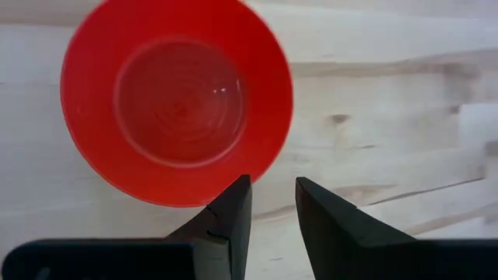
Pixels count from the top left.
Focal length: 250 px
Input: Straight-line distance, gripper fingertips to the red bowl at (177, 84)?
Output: 4.1 inches
